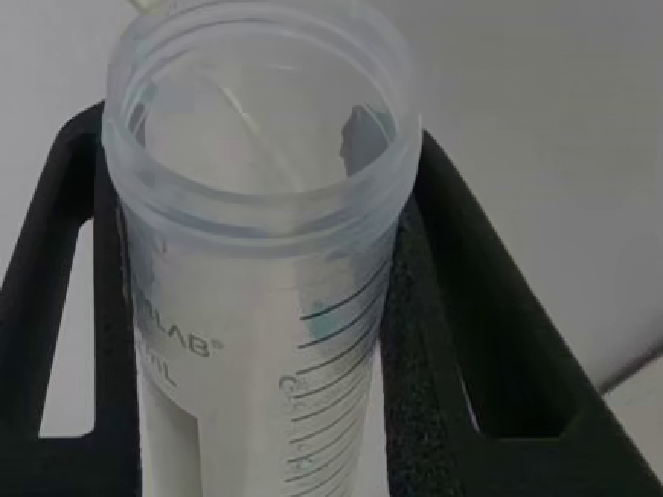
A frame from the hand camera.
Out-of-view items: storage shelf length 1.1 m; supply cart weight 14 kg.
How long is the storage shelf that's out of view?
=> 1.1 m
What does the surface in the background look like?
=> A plain, pale grey-white surface
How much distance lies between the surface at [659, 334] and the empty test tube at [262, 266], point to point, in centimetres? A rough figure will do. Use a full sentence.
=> Measured in 3D, the distance from the surface at [659, 334] to the empty test tube at [262, 266] is 45 centimeters.
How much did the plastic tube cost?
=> The photo can't show its price
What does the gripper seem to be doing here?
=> It seems to be gripping a clear plastic tube with no lid on, or about to grip it.
